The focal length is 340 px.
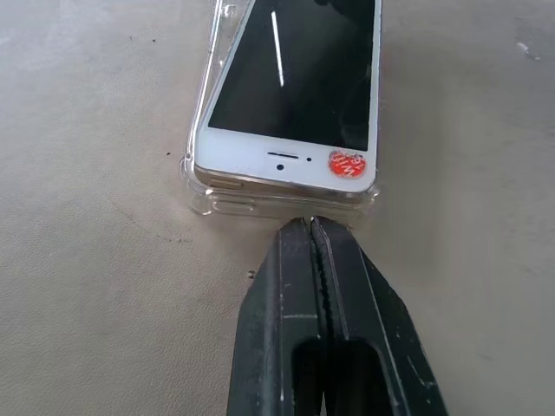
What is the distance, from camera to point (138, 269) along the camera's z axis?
90 mm

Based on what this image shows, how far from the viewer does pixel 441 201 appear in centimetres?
10.9

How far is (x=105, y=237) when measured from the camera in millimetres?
93

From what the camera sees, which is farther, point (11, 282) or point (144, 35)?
point (144, 35)

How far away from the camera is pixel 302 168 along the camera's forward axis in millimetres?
98

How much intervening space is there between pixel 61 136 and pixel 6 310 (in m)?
0.054

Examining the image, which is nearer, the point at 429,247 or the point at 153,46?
the point at 429,247

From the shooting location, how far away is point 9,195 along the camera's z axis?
0.094m

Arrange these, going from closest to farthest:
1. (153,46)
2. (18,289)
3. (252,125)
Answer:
(18,289) < (252,125) < (153,46)

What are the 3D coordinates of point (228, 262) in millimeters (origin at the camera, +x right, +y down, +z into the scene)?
(-14, 15, 94)

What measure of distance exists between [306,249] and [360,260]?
1.4 centimetres

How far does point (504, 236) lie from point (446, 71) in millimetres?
81

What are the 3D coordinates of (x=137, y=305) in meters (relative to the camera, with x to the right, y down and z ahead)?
(-0.035, 0.024, 0.085)

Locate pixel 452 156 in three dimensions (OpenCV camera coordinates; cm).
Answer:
(6.2, -1.9, 12.0)

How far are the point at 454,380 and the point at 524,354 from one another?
2.2 centimetres

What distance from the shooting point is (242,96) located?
110 mm

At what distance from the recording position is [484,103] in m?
0.140

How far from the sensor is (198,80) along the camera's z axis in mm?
125

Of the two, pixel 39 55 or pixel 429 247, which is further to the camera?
pixel 39 55

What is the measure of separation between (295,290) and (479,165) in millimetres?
91

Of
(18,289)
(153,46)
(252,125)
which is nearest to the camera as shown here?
(18,289)

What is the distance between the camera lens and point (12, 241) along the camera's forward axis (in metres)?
0.089

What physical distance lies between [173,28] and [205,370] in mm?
132
